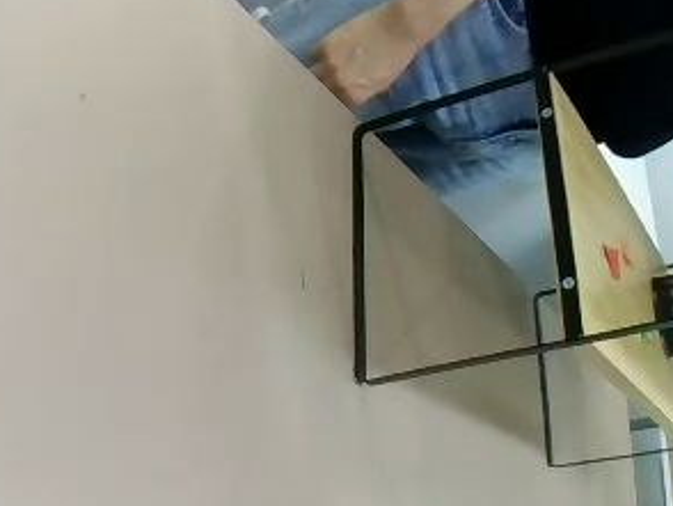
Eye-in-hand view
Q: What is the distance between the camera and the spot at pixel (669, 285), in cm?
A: Close to 73.8 cm.
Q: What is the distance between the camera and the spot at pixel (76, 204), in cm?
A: Close to 38.4 cm.
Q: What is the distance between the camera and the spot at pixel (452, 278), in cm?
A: Close to 74.4 cm.
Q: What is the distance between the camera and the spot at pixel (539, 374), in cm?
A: Close to 89.1 cm.
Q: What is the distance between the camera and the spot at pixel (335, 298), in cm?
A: Close to 56.4 cm.
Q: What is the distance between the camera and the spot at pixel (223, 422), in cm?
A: Close to 43.4 cm.
